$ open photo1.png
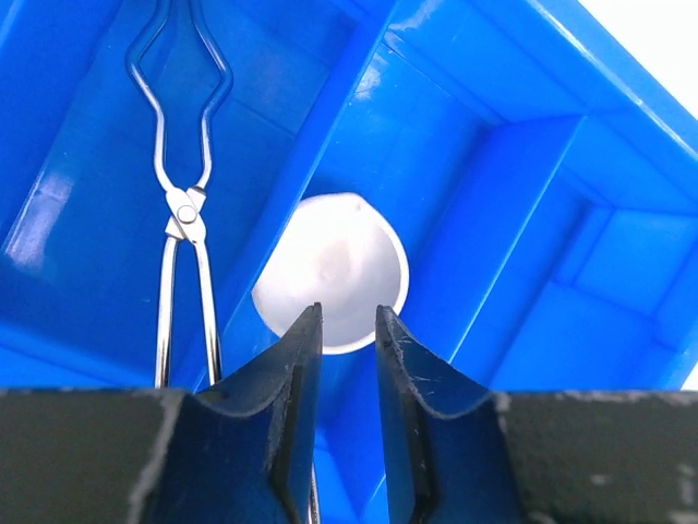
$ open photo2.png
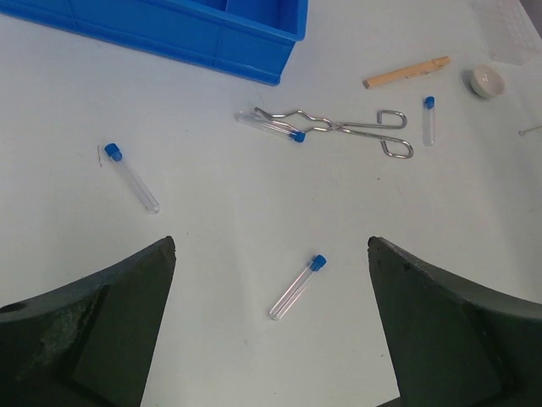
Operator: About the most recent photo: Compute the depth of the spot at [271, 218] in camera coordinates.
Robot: Its depth is about 377 millimetres.
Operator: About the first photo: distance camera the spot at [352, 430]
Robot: About 202 millimetres from the camera.
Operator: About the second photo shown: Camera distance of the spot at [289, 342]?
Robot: Looks like 338 millimetres.
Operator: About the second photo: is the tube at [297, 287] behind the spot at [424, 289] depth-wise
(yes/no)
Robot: Yes
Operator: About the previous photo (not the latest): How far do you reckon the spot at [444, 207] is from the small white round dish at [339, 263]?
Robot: It's about 62 millimetres.
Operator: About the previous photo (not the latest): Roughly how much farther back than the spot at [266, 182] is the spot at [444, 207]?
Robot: That's about 29 millimetres.
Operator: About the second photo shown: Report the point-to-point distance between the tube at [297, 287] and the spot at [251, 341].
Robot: That's roughly 74 millimetres.
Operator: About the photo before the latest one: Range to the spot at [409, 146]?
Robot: The depth is 199 millimetres.
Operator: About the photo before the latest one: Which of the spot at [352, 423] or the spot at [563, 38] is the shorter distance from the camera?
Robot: The spot at [563, 38].
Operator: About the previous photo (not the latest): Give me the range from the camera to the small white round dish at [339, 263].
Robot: Somewhere near 189 millimetres.
